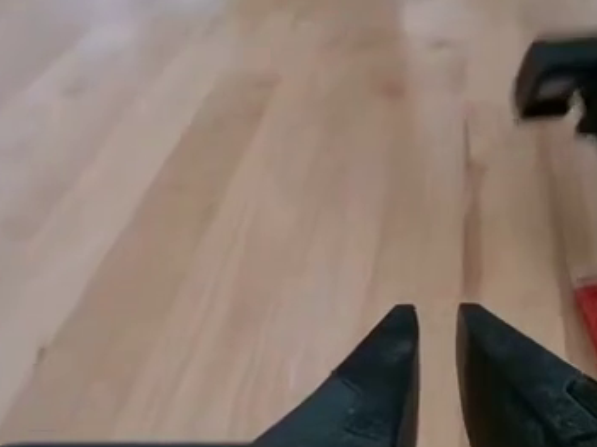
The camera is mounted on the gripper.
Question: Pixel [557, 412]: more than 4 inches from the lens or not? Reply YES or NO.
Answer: NO

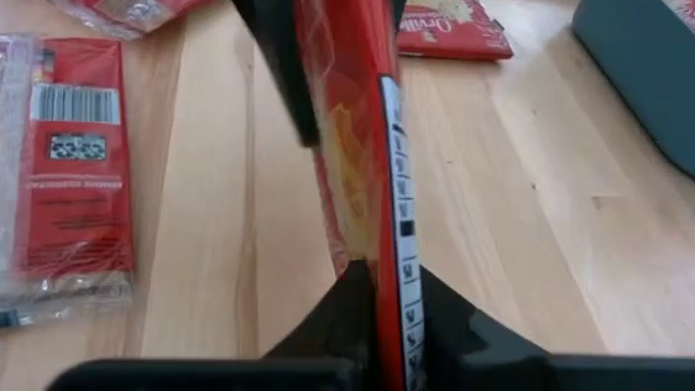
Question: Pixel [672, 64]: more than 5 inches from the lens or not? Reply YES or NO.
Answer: YES

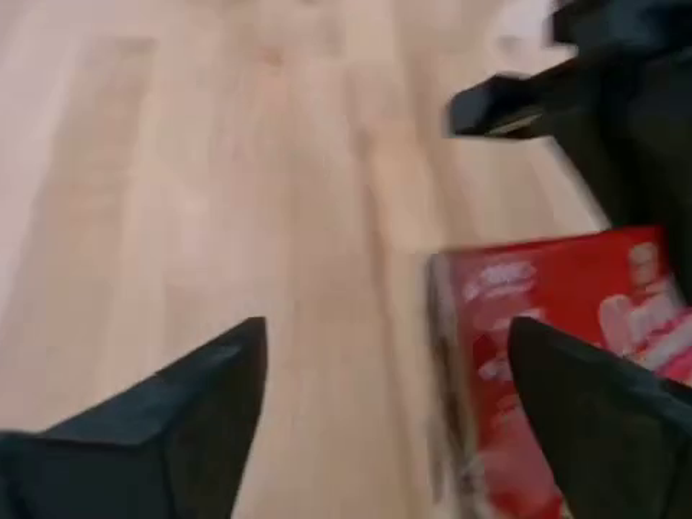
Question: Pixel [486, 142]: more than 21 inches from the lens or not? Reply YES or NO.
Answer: NO

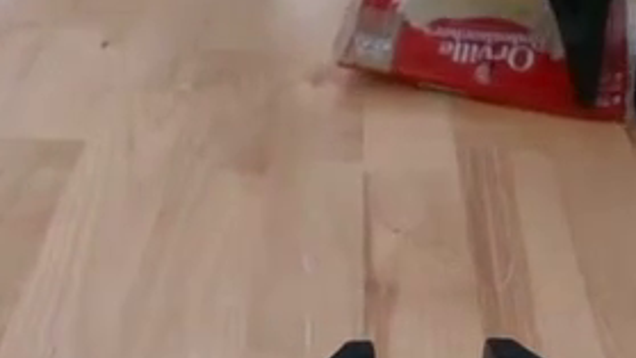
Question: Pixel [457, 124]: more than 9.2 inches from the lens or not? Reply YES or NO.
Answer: YES

